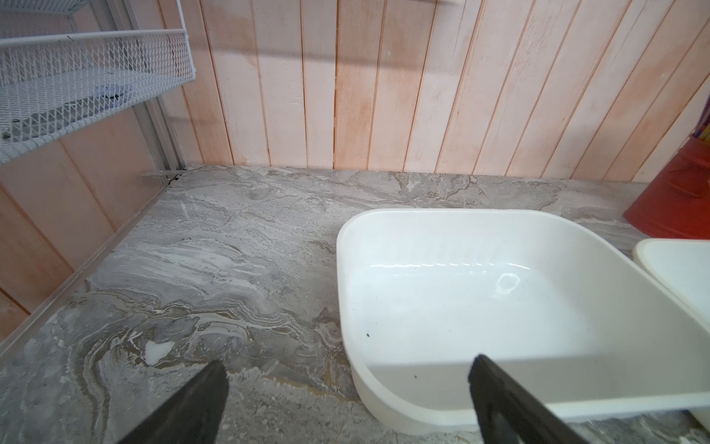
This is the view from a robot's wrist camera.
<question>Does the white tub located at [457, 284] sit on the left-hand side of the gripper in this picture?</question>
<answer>nope</answer>
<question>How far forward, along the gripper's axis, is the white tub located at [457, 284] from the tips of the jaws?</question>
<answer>136 millimetres</answer>
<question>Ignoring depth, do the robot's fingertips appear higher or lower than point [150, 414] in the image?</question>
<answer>higher</answer>
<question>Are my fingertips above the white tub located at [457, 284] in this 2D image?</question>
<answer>nope</answer>
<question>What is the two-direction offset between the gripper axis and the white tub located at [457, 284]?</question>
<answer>right: 110 millimetres / down: 73 millimetres</answer>
